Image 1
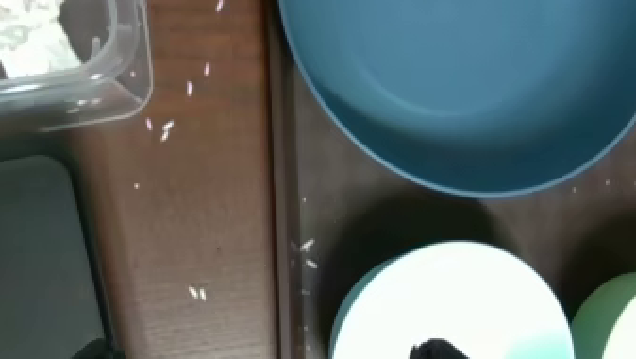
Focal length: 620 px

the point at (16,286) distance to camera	28 cm.
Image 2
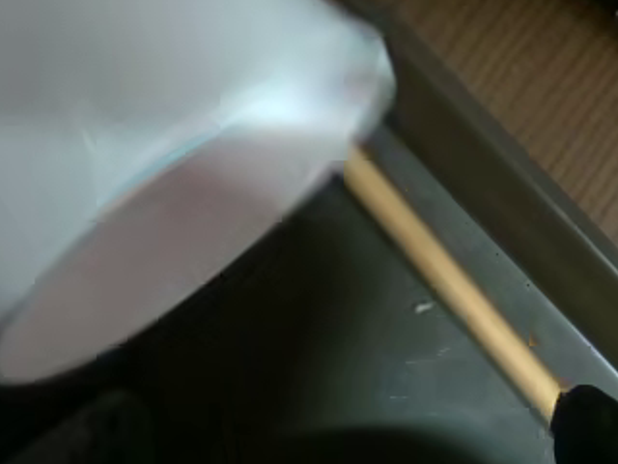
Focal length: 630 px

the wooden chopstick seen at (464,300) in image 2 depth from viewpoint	14 cm.
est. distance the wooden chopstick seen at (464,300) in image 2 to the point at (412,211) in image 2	2 cm.
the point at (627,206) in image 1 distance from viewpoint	37 cm.
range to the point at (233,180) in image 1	31 cm.
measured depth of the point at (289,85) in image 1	32 cm.
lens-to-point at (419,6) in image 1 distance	33 cm.
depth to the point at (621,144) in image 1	37 cm.
